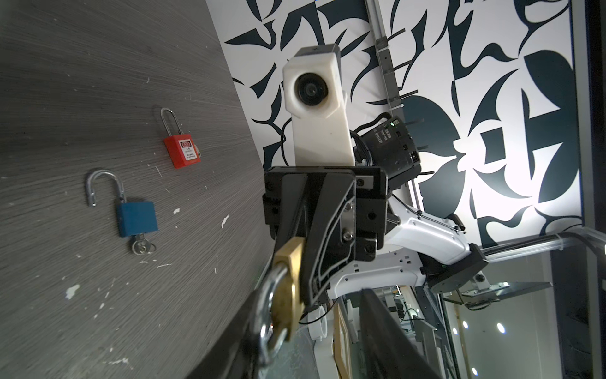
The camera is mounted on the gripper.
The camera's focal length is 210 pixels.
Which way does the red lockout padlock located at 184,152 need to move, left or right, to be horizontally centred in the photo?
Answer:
right
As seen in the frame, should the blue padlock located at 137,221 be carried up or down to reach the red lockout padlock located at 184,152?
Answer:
up
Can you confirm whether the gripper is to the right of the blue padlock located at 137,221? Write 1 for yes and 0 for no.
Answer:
1
